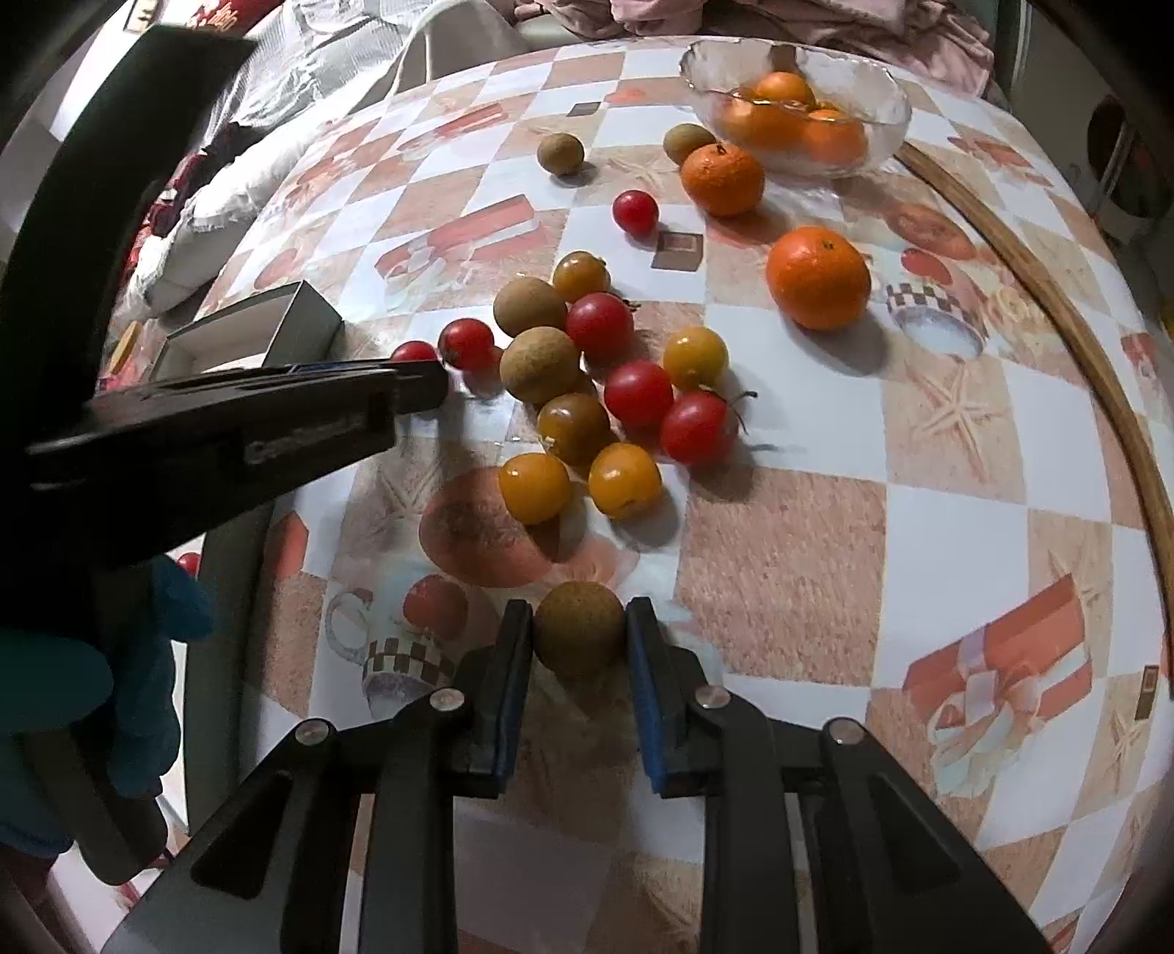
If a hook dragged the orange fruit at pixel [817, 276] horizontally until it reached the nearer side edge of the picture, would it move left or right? Right
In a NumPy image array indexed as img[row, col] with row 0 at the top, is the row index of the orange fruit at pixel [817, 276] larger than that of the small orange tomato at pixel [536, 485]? No
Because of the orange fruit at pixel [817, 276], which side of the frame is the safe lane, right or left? Left
